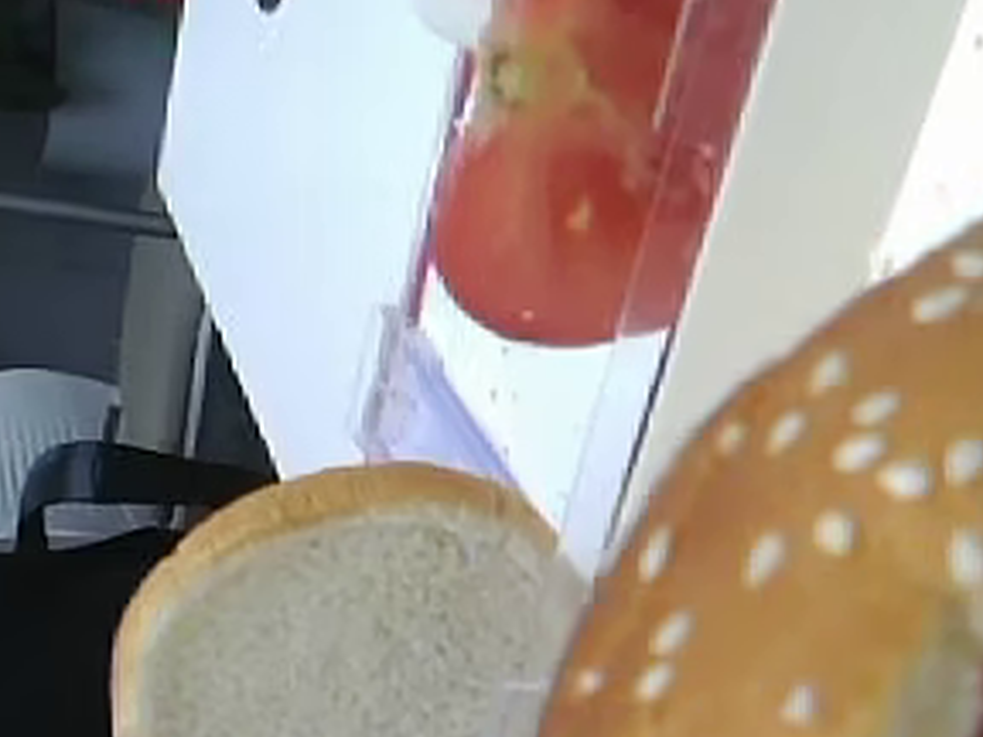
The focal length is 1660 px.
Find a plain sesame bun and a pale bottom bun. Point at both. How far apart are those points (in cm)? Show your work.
Plain sesame bun: at (885, 530), depth ≈ 7.9 cm
Pale bottom bun: at (332, 649), depth ≈ 28.8 cm
Offset across the image ≈ 6.5 cm
Depth offset = 28.8 - 7.9 = 20.9 cm
Straight-line distance = √(offset across the image² + depth offset²) = √(6.5² + 20.9²) = 21.9 cm
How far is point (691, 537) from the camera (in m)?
0.088
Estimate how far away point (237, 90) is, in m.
0.612
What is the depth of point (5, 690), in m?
1.721
